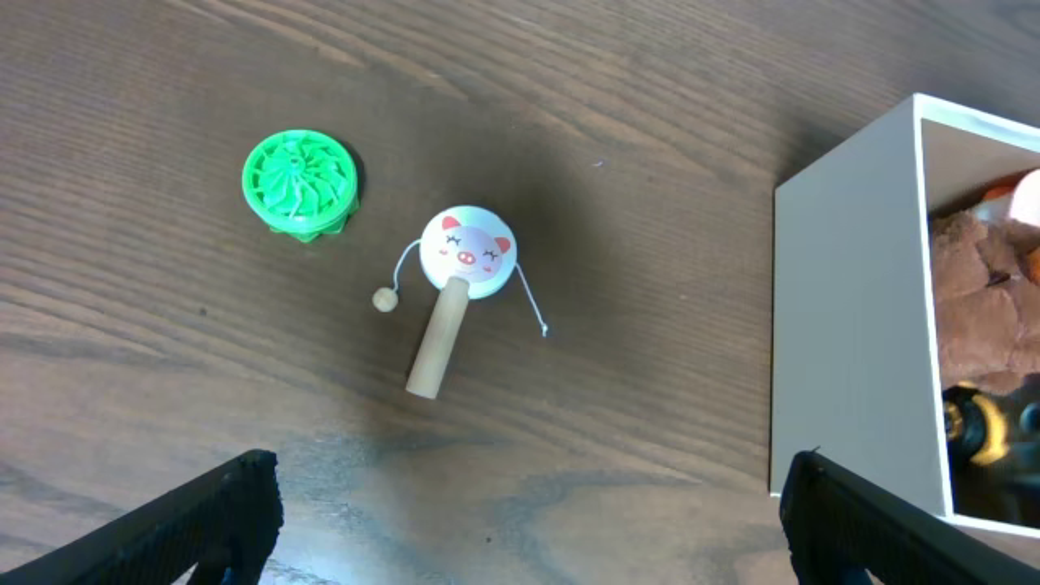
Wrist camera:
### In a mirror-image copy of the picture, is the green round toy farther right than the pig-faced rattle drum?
yes

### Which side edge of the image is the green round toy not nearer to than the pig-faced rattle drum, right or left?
right

